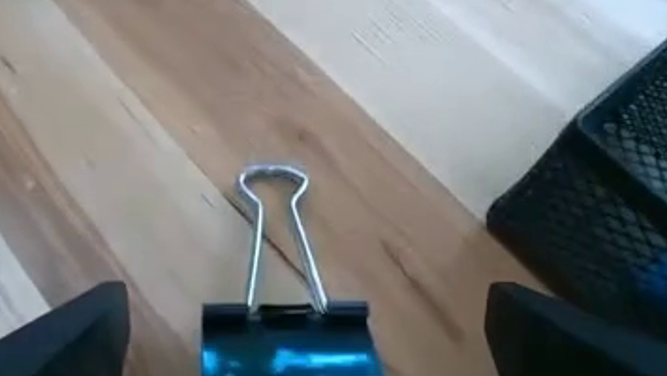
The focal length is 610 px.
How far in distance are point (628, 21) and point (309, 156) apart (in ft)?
0.364

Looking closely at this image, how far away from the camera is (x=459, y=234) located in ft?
0.463

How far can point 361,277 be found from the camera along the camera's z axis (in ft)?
0.429

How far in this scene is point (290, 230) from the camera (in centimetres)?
13.3

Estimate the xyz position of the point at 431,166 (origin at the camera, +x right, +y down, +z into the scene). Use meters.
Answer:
(0.023, -0.005, 0.149)

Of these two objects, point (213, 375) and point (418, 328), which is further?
point (418, 328)

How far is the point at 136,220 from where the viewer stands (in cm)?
12.7

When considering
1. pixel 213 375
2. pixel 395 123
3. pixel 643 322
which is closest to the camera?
pixel 213 375

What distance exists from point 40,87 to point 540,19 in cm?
13.9

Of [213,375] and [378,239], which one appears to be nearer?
[213,375]

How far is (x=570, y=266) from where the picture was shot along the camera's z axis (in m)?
0.133

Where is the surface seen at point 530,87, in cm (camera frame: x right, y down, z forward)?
(5.1, -2.7, 16.9)

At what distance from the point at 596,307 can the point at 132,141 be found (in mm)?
107

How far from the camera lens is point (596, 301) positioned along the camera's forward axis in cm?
13.3

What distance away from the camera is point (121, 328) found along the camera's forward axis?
0.099 metres

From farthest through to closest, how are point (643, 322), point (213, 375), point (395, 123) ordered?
1. point (395, 123)
2. point (643, 322)
3. point (213, 375)

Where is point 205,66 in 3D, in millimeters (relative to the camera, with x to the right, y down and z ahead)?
(-33, -31, 152)

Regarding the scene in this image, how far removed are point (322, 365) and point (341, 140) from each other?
58mm

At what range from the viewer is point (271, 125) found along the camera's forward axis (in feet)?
0.482

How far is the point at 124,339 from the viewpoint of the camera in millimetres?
103

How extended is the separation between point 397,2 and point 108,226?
0.103m

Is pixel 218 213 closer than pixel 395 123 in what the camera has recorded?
Yes

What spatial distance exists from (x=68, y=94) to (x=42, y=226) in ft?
0.116
